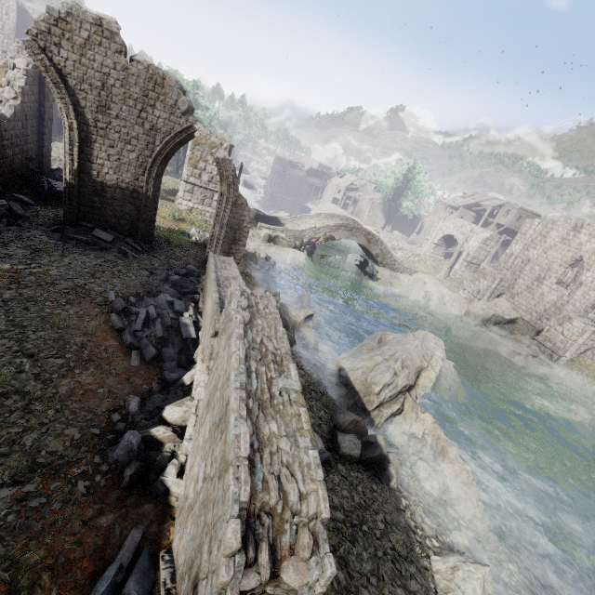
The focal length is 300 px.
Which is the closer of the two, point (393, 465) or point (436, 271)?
point (393, 465)

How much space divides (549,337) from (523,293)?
6.81 metres

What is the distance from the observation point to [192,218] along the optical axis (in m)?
21.1

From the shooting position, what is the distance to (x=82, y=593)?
340 centimetres

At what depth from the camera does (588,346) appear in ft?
74.8

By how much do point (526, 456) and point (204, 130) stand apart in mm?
26945

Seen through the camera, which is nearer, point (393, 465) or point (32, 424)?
point (32, 424)

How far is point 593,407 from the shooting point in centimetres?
1886

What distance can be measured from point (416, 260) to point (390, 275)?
30.0 ft

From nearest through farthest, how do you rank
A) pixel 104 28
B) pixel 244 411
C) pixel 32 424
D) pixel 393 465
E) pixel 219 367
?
pixel 244 411, pixel 219 367, pixel 32 424, pixel 393 465, pixel 104 28

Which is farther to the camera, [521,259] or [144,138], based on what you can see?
[521,259]

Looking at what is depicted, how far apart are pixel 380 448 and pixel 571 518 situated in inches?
395

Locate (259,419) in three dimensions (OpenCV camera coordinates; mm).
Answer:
(-390, 1265, 3078)

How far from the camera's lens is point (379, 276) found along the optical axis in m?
32.2

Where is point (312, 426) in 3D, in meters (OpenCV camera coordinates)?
(0.43, 3.62, 8.38)

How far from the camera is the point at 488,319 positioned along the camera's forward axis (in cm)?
2678

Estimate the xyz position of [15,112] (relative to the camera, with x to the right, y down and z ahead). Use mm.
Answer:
(-13989, -9150, 14750)

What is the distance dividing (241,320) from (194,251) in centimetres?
1335

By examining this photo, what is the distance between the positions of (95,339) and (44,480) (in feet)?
12.1

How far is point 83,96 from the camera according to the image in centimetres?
1059

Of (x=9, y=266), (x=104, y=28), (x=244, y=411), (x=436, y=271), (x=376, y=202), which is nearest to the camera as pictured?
(x=244, y=411)

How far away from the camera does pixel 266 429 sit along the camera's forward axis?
118 inches

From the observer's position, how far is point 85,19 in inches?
380
